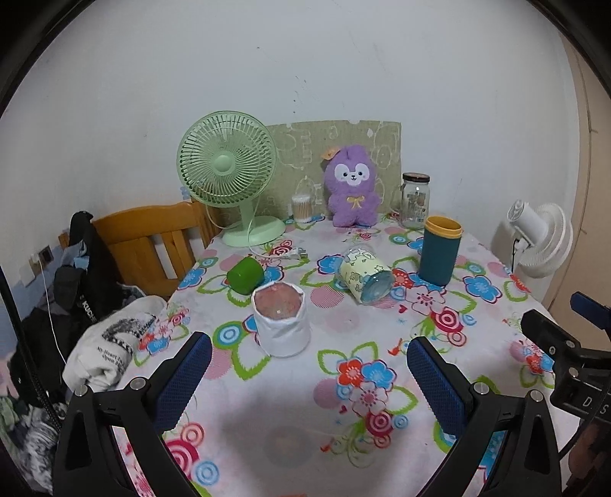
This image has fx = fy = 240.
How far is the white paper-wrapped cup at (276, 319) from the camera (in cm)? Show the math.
True span ~ 6.0 cm
Endpoints: (256, 323), (306, 315)
Apparent span = sqrt((306 - 256)**2 + (323 - 315)**2) = 51 px
Distance from the camera = focal length * true span / apparent span = 240 * 6.0 / 51 = 28.2 cm
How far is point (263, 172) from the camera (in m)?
0.47
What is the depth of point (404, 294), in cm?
36.6
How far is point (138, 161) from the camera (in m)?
0.59
